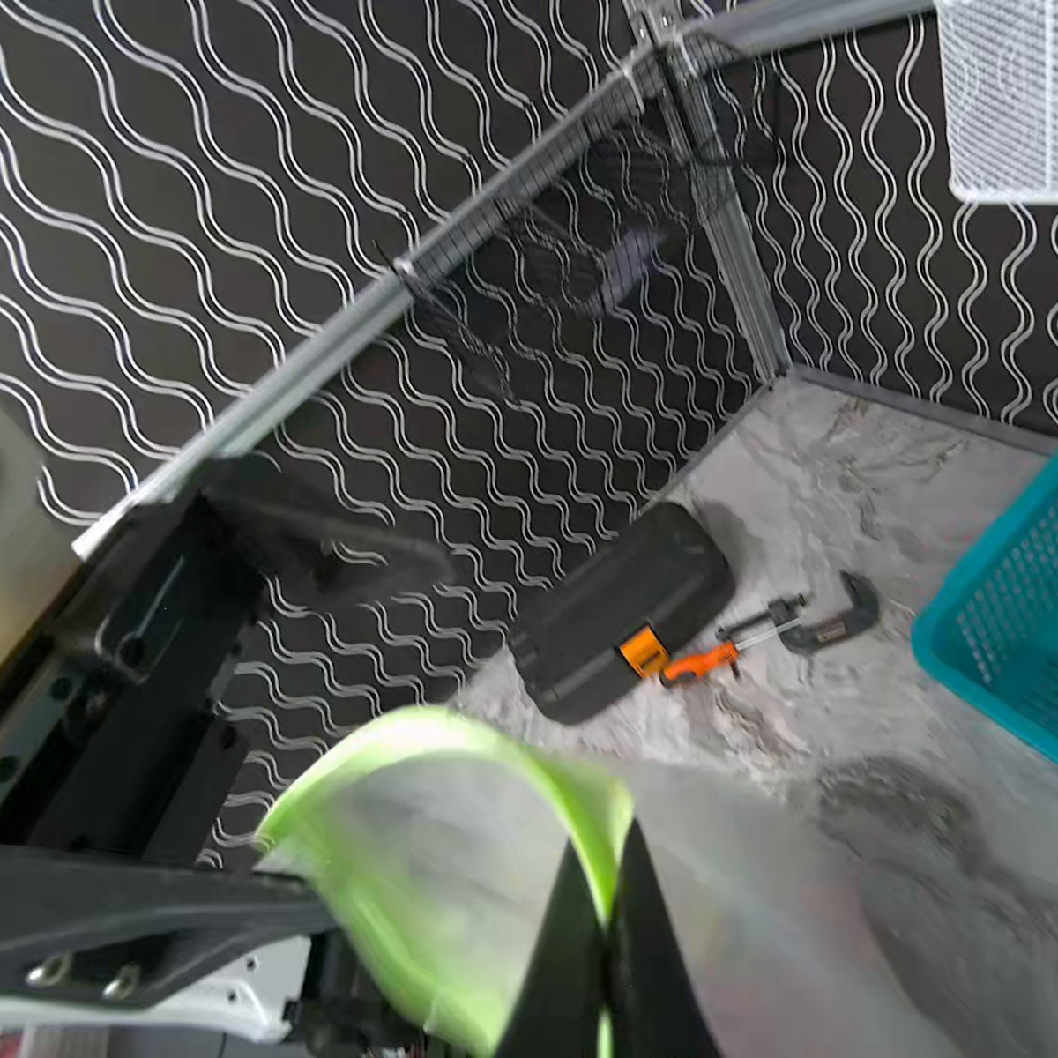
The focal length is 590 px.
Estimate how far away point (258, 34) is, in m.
0.474
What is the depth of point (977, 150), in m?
0.342
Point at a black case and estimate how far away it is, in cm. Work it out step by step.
Location: (661, 578)
Endpoints: (527, 688), (713, 541)
Size in the image = sqrt((713 - 527)^2 + (688 - 541)^2) = 237 px
Physical size ≈ 24.3 cm
Depth = focal length * physical size / size in the image = 590 * 24.3 / 237 = 60.5 cm
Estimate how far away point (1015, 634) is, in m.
0.470
